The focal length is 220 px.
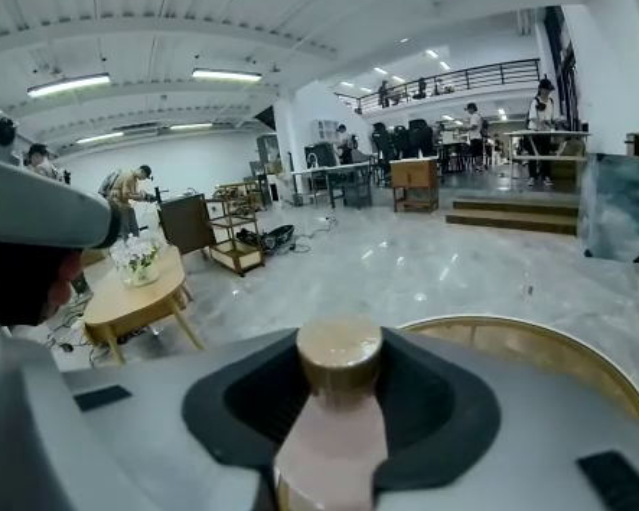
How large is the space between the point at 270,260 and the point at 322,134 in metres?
3.731

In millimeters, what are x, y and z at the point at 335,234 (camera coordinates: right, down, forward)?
(182, -240, 2526)

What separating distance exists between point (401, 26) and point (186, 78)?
3676 millimetres

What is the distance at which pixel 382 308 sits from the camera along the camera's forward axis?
1.211 metres

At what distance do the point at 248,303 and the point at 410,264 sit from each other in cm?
119.7

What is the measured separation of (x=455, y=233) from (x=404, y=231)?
530 millimetres

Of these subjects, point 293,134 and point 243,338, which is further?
point 293,134

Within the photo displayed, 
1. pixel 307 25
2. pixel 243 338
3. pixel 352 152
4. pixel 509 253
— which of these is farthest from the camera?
pixel 352 152

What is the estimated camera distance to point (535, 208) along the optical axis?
1.664 metres

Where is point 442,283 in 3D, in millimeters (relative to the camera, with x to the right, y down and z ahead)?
(770, 199, 1269)

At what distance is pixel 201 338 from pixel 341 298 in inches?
34.34

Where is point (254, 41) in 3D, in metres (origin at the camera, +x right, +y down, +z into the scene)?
(-0.942, -2.677, 1.980)

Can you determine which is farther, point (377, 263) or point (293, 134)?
point (293, 134)

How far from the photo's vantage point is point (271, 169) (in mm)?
4736

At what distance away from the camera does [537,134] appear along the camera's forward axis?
161.4 cm

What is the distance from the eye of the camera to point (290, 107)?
158.14 inches

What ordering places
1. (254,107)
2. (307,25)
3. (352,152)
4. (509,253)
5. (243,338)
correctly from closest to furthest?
(243,338), (509,253), (307,25), (352,152), (254,107)

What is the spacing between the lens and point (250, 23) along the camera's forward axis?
5.871 feet

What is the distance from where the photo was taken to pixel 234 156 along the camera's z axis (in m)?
4.860

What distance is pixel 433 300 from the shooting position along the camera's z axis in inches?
45.38

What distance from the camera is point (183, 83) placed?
2.907m

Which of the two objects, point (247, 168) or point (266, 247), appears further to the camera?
point (247, 168)

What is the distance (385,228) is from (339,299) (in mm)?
1334
